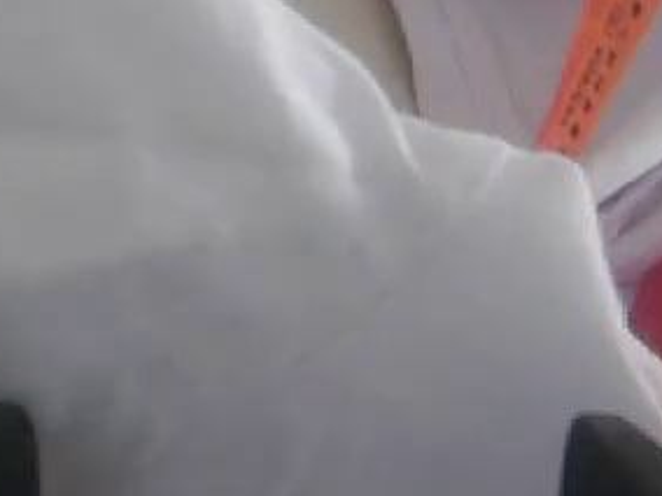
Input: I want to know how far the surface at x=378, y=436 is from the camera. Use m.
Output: about 0.137 m
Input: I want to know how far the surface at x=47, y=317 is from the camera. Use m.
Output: about 0.122 m
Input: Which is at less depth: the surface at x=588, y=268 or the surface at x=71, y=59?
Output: the surface at x=71, y=59
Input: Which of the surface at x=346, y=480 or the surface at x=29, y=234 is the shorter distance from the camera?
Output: the surface at x=29, y=234
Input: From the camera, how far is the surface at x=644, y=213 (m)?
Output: about 0.257 m
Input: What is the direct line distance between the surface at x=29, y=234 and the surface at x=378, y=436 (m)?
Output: about 0.048 m
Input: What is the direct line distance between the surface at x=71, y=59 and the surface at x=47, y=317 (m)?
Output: about 0.027 m
